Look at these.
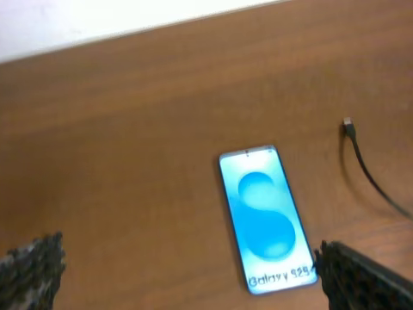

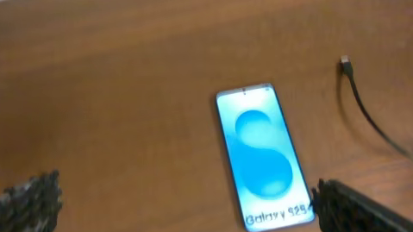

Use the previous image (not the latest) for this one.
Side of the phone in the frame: right.
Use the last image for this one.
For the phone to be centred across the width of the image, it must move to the left.
